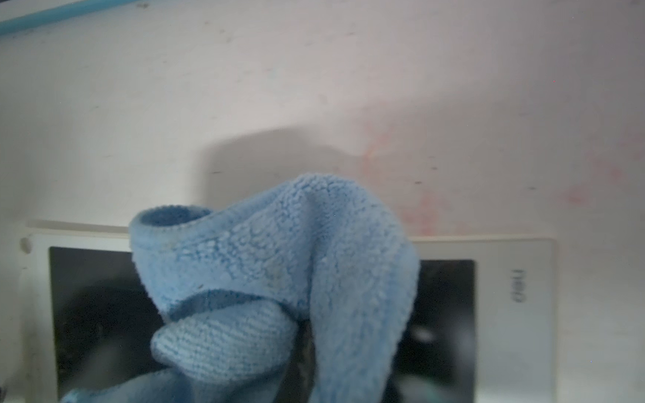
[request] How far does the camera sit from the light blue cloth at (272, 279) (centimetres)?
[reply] About 8.6 cm.
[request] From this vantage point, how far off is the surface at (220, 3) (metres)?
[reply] About 0.105 m.
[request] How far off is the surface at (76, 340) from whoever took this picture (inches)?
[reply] About 5.2 in.
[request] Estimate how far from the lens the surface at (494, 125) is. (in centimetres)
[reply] About 9.0 cm.
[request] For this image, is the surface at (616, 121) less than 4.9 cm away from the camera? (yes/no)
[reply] No.
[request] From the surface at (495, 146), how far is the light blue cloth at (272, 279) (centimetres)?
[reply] About 9.2 cm.
